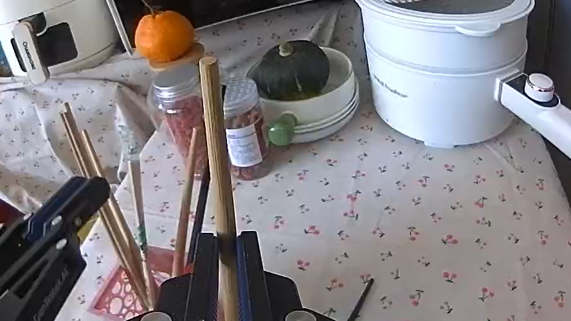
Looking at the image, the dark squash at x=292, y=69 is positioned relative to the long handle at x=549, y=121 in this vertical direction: up.
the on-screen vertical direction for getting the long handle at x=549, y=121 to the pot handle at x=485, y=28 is up
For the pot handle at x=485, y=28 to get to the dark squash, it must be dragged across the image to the left.
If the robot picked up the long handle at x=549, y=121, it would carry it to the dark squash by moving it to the left in the frame.
